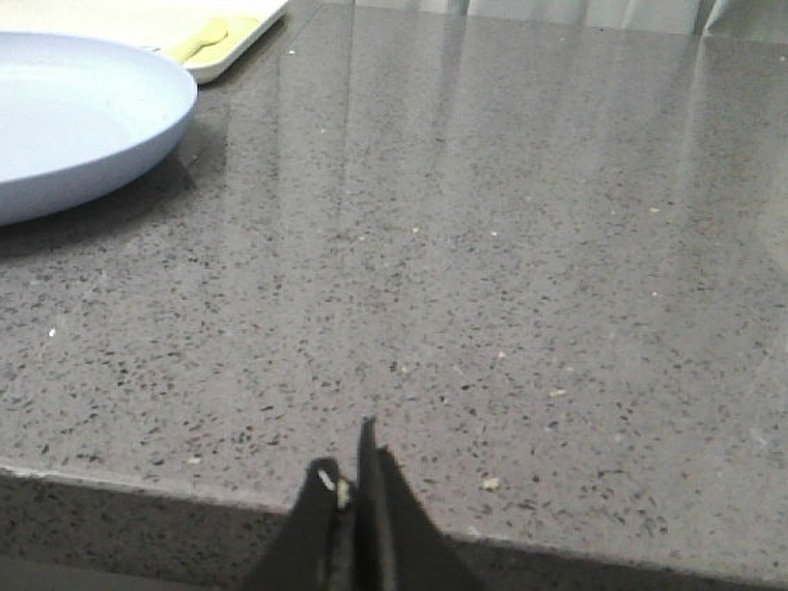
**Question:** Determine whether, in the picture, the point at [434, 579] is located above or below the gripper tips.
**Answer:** Below.

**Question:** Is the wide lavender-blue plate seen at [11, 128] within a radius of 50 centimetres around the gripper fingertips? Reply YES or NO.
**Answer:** YES.

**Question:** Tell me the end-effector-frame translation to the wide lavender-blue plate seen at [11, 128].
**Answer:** Left by 17.5 centimetres; up by 3.8 centimetres; forward by 27.2 centimetres.

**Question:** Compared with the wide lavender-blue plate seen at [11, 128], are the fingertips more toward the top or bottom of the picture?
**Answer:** Bottom.

